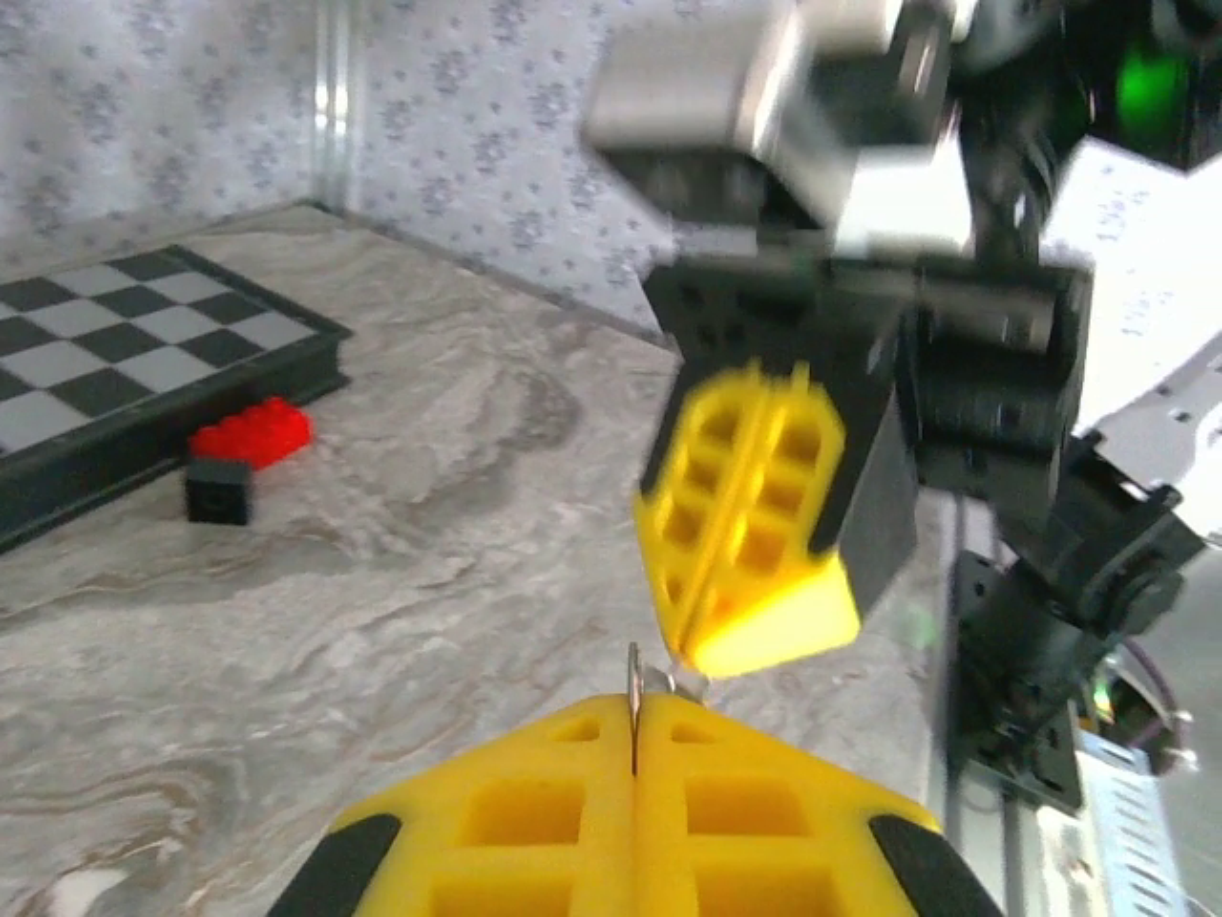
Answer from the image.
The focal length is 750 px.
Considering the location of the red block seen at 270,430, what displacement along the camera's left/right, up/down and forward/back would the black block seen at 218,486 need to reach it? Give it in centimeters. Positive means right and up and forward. 0.1, 3.2, 5.7
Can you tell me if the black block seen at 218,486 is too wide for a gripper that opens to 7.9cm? No.
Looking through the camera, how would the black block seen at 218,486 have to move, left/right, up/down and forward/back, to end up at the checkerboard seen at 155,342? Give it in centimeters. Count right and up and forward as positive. -7.6, 8.7, 6.7
